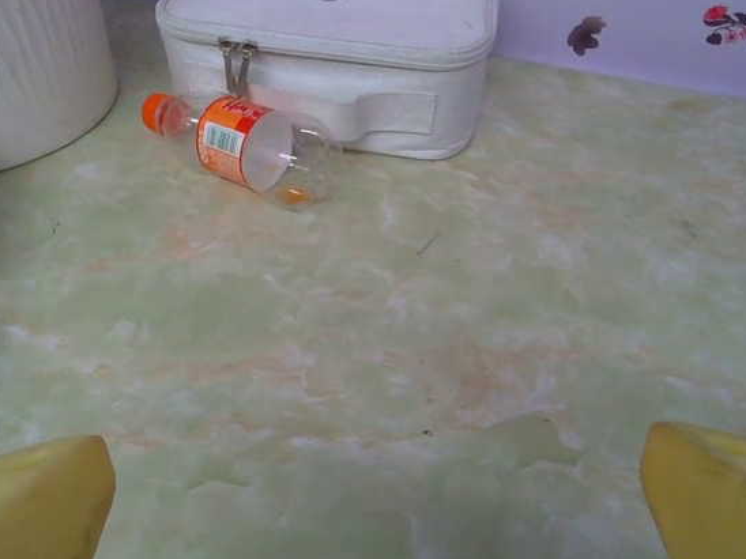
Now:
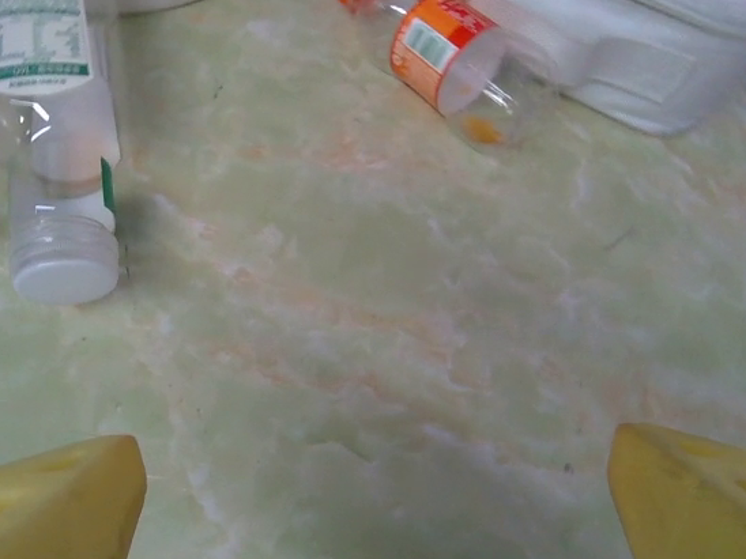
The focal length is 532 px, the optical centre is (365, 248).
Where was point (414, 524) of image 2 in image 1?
[299, 525]
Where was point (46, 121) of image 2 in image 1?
out of view
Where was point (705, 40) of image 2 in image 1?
[432, 77]
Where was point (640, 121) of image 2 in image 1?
[422, 152]
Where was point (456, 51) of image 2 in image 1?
[244, 136]
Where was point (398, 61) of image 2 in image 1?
[205, 160]
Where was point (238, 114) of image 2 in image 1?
[78, 241]
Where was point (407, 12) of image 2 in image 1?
[199, 120]
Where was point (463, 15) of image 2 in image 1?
[244, 109]
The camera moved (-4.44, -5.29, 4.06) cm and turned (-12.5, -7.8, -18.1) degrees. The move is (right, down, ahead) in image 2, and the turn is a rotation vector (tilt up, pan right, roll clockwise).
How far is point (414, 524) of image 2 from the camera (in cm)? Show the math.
Same point in image 1: (299, 525)
Lens distortion: small
Without the rotation = (299, 525) rotated by (12.5, 7.8, 18.1) degrees = (315, 370)
Parallax in y = 370 - 524 = -154 px
Pixels from centre = 370 - 248 = 122 px
Depth = (focal length * move down - pixels from centre * move ahead) / parallax = (532 * (-5.29) - 122 * 4.06) / (-154) = (-2814.28 - 495.32) / (-154) = -3309.6 / (-154) = 21.5 cm
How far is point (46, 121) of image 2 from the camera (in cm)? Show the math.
Same point in image 1: out of view, so can't triangulate
Estimated depth ~ 22.9 cm
